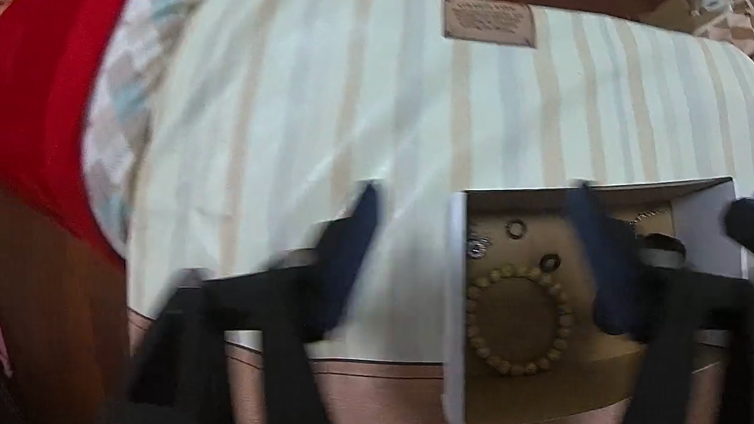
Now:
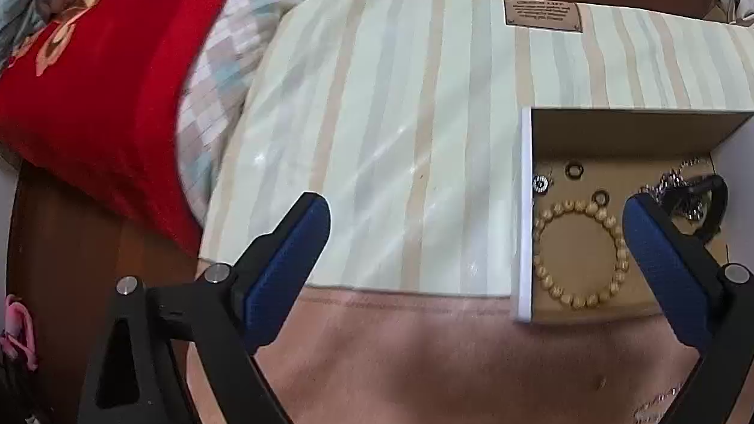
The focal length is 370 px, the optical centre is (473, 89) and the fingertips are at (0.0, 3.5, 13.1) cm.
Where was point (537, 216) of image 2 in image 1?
[471, 285]
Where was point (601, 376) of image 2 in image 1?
out of view
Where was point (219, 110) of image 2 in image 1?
[123, 143]
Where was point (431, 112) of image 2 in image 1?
[349, 152]
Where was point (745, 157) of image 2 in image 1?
[711, 224]
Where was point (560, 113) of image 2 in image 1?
[499, 189]
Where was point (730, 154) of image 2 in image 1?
[694, 212]
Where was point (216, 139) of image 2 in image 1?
[124, 177]
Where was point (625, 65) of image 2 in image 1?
[583, 91]
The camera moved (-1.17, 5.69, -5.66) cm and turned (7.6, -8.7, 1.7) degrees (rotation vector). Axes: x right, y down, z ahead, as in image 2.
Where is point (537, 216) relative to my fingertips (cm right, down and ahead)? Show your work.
In image 1: (471, 285)
Lens distortion: too large to triangulate
Depth ≈ 24.5 cm
Right of the camera ≈ 4.4 cm
Down from the camera ≈ 8.9 cm
From the fingertips = (right, down, depth) − fingertips = (4.4, 8.9, 24.5) − (0.0, 3.5, 13.1) = (4.4, 5.4, 11.4) cm
Is that point where the fingertips would close? no
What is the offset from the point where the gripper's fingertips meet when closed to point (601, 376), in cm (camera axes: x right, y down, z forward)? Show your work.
In image 1: out of view, so can't triangulate
Depth ≈ 18.1 cm
Right of the camera ≈ 8.6 cm
Down from the camera ≈ 19.4 cm
From the fingertips = (right, down, depth) − fingertips = (8.6, 19.4, 18.1) − (0.0, 3.5, 13.1) = (8.6, 15.9, 5.0) cm
Is that point where the fingertips would close? no
